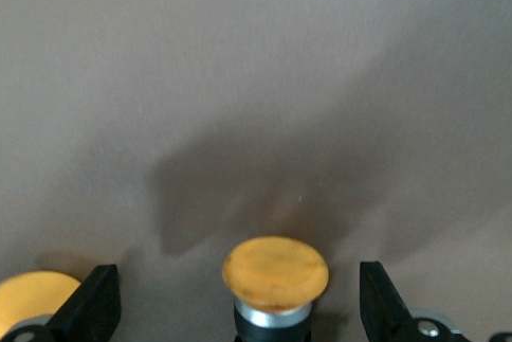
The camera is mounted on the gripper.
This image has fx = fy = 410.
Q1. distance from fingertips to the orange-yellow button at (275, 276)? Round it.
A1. 0.03 m

